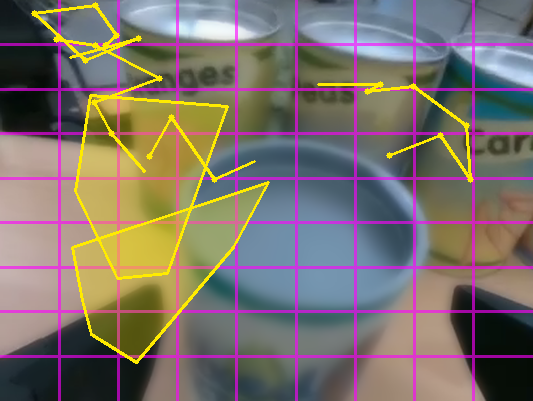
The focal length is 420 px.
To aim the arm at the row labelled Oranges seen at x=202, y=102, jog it 39 millimeters left and 44 millimeters up.
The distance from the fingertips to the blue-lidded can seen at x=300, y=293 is 20 millimeters.
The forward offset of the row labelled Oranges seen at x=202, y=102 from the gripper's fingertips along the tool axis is 76 millimeters.
